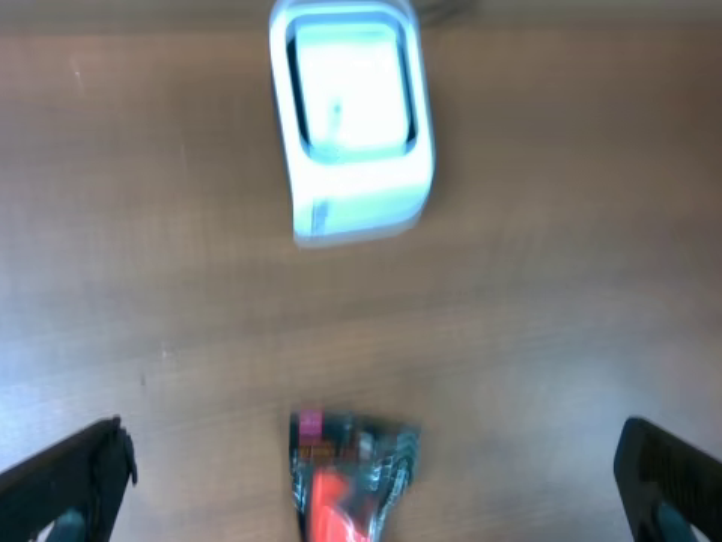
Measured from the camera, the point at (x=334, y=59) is 28.7 cm away.
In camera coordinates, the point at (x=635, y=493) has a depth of 8.7 cm.
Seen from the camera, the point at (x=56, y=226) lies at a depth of 31.9 cm.
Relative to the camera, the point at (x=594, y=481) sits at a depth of 33.1 cm.
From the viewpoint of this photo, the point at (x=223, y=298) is 32.3 cm away.
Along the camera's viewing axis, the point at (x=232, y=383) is 31.0 cm out.
